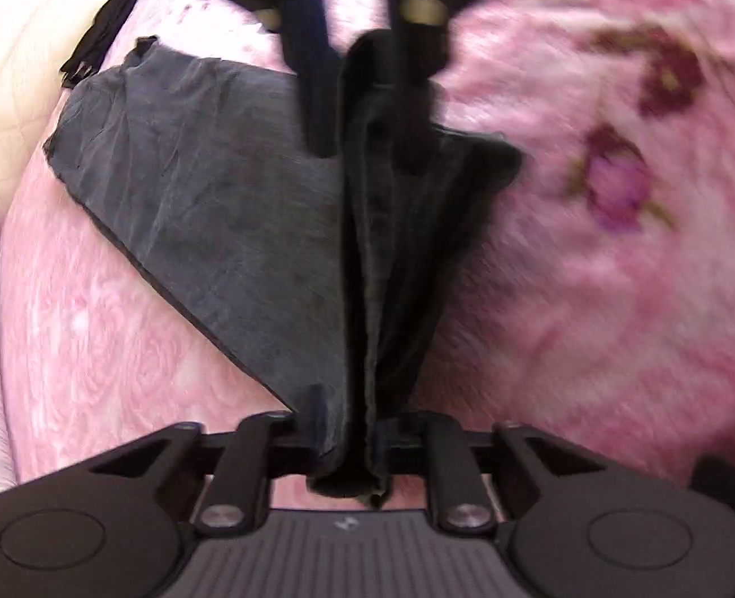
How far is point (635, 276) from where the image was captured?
6.12 inches

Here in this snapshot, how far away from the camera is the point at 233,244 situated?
26.2cm

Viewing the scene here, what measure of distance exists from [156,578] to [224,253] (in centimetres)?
24.1

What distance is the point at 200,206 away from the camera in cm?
29.6

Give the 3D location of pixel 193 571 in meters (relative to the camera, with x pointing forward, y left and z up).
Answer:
(0.046, 0.024, -0.039)

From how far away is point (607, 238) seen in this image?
6.41 inches

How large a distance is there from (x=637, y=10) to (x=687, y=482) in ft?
0.79

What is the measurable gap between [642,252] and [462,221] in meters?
0.08

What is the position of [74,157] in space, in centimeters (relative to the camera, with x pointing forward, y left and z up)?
(54.1, 48.1, 23.5)

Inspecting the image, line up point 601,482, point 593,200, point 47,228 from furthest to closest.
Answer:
point 47,228
point 593,200
point 601,482

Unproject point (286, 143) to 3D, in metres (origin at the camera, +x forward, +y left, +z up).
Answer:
(0.254, 0.052, 0.100)

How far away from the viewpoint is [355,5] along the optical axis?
0.27 metres

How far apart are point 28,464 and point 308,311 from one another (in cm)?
61.7

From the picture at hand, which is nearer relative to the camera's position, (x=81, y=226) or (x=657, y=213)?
(x=657, y=213)

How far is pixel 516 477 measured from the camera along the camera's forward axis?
0.08m

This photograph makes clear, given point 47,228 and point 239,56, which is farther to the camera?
point 47,228

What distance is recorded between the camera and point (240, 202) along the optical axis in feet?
0.88

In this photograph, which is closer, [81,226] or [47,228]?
[81,226]

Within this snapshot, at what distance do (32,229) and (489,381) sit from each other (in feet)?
3.30

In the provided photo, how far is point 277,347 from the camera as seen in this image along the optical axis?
0.23 metres

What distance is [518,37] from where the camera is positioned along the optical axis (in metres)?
0.19

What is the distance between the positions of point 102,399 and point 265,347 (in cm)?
26.6

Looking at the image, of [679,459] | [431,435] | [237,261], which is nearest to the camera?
[431,435]
